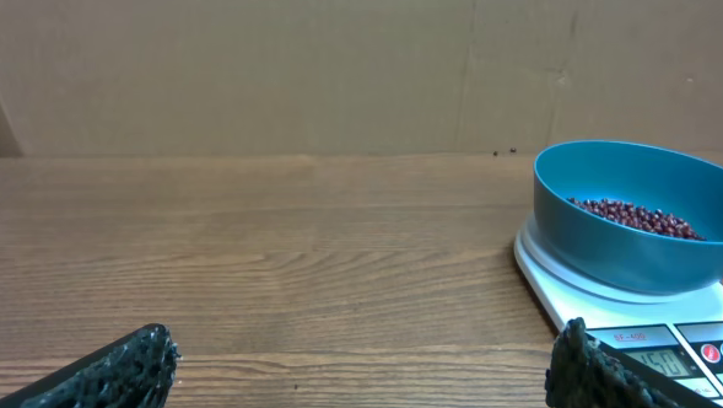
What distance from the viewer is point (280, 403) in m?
0.26

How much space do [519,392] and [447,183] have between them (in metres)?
0.30

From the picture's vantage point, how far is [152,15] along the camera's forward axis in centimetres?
52.5

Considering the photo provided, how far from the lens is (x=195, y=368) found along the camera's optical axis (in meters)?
0.28

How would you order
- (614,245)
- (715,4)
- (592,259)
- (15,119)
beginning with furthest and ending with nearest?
1. (15,119)
2. (715,4)
3. (592,259)
4. (614,245)

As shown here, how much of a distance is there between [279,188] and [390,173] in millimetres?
151

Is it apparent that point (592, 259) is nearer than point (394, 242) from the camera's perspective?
Yes

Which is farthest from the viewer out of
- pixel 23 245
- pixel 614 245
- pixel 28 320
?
pixel 23 245

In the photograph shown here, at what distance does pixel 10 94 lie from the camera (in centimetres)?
57.1

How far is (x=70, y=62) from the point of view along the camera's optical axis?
55.2 cm

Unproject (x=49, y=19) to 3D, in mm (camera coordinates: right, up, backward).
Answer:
(-406, 241, -524)

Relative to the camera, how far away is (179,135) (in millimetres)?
607

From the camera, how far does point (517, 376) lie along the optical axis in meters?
0.27

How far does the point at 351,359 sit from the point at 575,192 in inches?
10.76

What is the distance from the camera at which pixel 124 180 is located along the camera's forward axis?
0.54m

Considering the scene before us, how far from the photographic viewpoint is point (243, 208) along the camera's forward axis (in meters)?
0.47

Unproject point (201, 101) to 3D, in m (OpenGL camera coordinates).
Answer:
(-0.231, 0.149, -0.582)

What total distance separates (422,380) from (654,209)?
272 mm

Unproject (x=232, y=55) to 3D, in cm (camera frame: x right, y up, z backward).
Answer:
(-17.7, 20.4, -55.2)

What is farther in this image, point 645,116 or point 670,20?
point 645,116

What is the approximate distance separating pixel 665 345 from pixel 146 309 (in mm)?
398

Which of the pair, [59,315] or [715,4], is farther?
[715,4]

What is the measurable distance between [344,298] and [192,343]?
12.3cm
